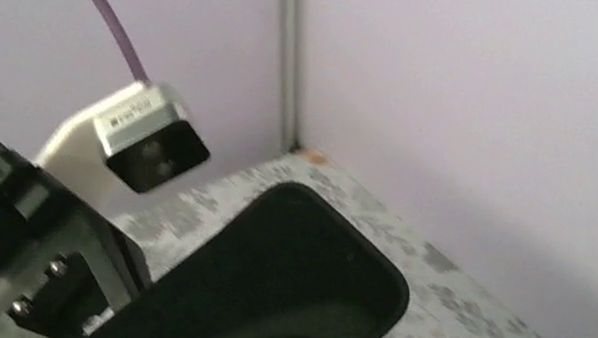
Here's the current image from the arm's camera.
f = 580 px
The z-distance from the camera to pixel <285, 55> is 88 cm.
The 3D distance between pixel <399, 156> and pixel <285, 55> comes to 25 cm.
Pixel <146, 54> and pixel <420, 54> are 35 cm apart.
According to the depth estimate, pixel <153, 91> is 25 cm from the camera.
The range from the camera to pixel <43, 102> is 71 cm.
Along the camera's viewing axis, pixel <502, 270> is 67 cm out.
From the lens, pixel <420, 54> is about 67 cm away.
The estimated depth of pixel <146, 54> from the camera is 76 cm.
